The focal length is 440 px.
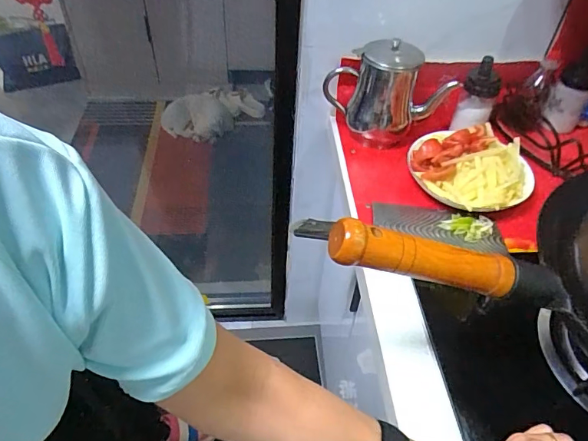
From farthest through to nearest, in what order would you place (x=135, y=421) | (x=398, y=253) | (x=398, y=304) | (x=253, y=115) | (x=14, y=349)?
1. (x=253, y=115)
2. (x=135, y=421)
3. (x=398, y=304)
4. (x=398, y=253)
5. (x=14, y=349)

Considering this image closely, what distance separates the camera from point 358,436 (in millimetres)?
339

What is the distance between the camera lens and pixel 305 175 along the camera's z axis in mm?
1074

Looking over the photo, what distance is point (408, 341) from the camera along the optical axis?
52.8cm

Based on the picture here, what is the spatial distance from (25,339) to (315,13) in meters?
1.218

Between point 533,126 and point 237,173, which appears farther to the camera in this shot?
point 237,173

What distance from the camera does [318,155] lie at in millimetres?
1016

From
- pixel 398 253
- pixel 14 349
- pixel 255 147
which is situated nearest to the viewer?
pixel 14 349

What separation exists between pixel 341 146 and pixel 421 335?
16.34 inches

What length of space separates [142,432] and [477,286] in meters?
1.065

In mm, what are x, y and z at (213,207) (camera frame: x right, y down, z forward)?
(-376, -59, 2066)

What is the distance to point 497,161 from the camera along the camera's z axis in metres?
0.689

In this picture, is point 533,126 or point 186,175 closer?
point 533,126

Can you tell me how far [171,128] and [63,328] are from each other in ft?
7.084

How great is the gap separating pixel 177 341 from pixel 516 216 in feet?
1.958

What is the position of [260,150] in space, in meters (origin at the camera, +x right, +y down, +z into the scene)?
(-0.156, -0.325, 2.066)

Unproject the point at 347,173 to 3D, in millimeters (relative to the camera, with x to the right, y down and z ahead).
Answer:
(96, -85, 794)

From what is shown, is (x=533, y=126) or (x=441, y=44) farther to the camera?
(x=441, y=44)

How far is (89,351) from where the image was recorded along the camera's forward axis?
23.9cm

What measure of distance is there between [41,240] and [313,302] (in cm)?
117.9

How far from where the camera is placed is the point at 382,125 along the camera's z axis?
774 millimetres

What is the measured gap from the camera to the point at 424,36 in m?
1.175

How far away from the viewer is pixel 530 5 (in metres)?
0.765
